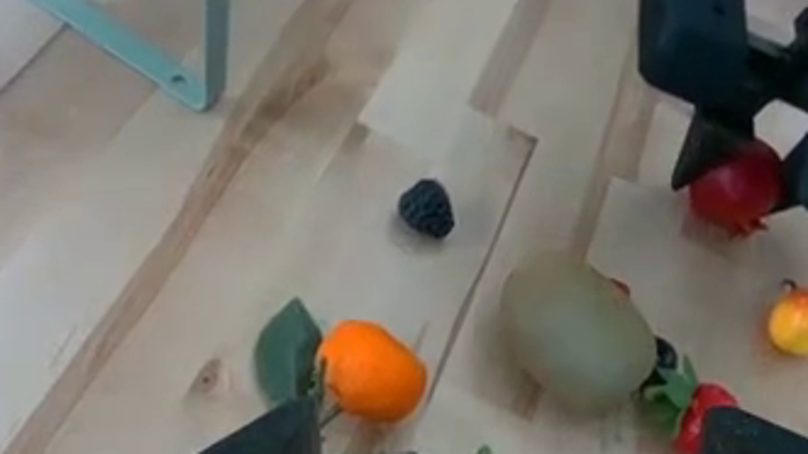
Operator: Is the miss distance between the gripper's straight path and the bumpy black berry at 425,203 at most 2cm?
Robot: Nope.
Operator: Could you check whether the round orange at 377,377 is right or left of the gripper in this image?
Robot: Left.
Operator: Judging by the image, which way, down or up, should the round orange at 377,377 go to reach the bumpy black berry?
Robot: Up.
